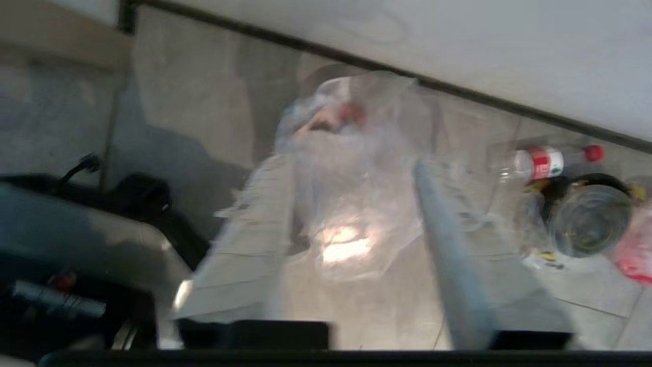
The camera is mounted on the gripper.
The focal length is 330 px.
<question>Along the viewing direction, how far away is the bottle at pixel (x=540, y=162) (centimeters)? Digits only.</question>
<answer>63.9</answer>
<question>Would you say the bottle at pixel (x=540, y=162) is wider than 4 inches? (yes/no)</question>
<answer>No</answer>
